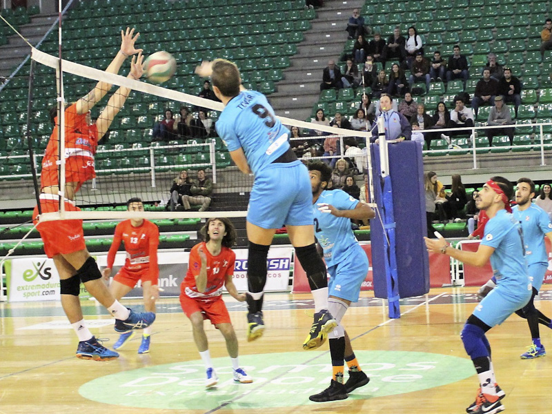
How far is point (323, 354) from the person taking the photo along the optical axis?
8899 millimetres

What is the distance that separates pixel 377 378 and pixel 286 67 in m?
17.6

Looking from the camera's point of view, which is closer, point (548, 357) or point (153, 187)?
point (548, 357)

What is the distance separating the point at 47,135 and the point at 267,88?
624 centimetres

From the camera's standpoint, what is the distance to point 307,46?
2471 cm

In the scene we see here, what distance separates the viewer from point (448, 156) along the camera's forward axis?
63.0ft

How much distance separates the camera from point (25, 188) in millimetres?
21599

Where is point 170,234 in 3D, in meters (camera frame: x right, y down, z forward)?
(-2.53, 0.67, 19.17)

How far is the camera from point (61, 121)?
620 centimetres

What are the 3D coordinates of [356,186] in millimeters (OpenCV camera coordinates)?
(1583, -401, 15656)

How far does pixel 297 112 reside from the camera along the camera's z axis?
22.4 metres

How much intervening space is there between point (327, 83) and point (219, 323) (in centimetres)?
1493

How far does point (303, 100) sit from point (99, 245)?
7.63 metres

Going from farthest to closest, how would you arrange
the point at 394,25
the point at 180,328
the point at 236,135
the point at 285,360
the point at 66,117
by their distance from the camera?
the point at 394,25, the point at 180,328, the point at 285,360, the point at 66,117, the point at 236,135

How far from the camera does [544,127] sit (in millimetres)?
19689

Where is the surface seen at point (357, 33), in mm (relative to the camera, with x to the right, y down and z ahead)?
(2317, -4917, 22527)

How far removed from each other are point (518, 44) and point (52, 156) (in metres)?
17.5

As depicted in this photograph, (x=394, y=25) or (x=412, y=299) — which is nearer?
(x=412, y=299)

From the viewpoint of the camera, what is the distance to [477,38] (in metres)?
22.3

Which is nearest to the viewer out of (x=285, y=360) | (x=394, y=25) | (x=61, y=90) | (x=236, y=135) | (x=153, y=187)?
(x=236, y=135)

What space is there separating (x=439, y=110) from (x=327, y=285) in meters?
14.0

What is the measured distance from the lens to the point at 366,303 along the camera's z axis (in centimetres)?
1416

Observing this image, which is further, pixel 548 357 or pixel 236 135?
pixel 548 357
